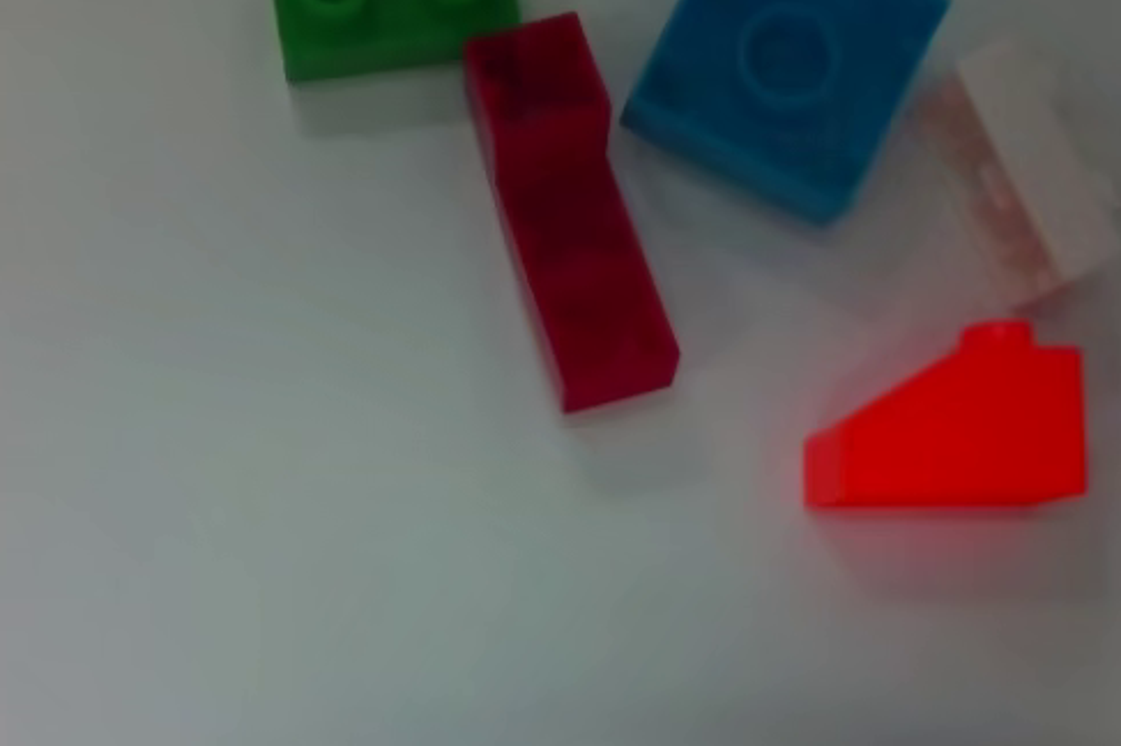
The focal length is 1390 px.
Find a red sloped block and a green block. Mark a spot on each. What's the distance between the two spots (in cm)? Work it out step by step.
Red sloped block: pixel (984, 429), depth ≈ 17.9 cm
Green block: pixel (339, 31), depth ≈ 18.2 cm
Gap across the image ≈ 9.7 cm
Depth gap = 18.2 - 17.9 = 0.3 cm
Straight-line distance = sqrt(gap across the image^2 + depth gap^2) = sqrt(9.7^2 + 0.3^2) = 9.7 cm
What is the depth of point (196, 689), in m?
0.183
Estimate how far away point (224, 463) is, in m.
0.185
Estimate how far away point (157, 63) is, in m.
0.188
